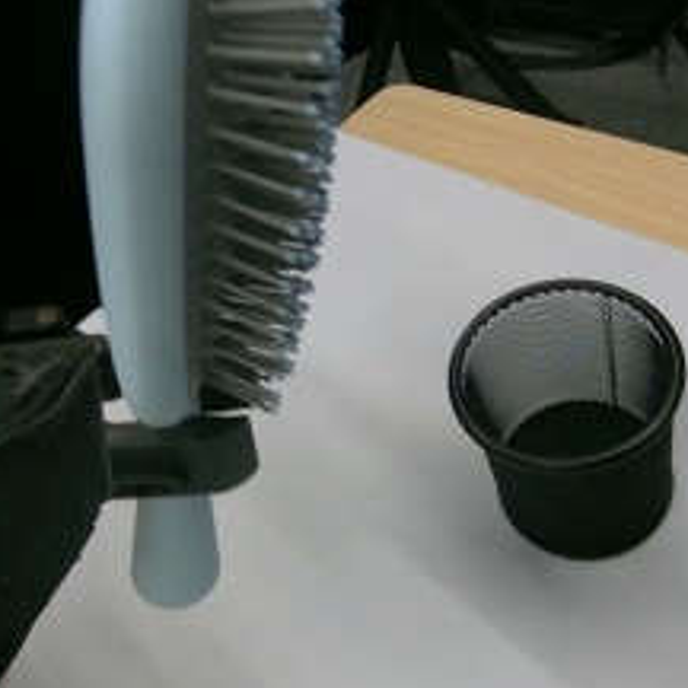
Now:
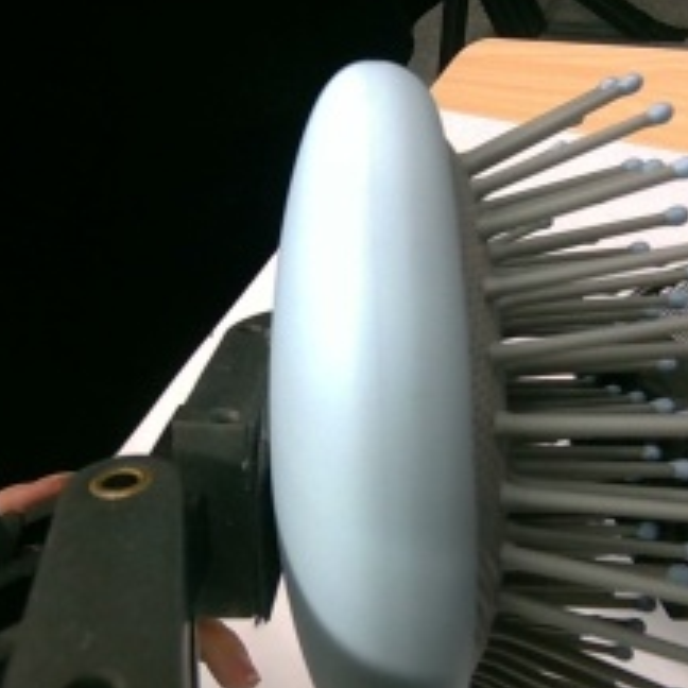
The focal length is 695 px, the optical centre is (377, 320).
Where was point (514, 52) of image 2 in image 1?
[427, 100]
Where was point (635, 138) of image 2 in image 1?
[519, 189]
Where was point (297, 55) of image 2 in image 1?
hidden
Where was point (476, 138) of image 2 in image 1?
[383, 166]
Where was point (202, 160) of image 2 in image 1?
hidden
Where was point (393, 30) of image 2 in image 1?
hidden
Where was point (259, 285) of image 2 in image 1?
hidden
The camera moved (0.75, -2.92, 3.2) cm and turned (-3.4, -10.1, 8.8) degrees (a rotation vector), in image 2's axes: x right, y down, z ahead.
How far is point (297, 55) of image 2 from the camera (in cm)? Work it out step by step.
In image 1: hidden, so can't triangulate
Depth ≈ 135.5 cm
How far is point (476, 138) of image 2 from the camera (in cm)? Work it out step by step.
In image 1: (383, 166)
Lens distortion: small
With the camera's turn undone = (383, 166) rotated by (3.4, 10.1, -8.8) degrees = (480, 111)
Disparity in y = 111 - 138 = -27 px
Pixels from centre = 111 - 320 = -209 px
Depth = (focal length × move down - pixels from centre × move ahead) / disparity = (695 × (-2.92) - (-209) × 3.2) / (-27) = (-2029.4 - (-668.8)) / (-27) = -1360.6 / (-27) = 50.4 cm
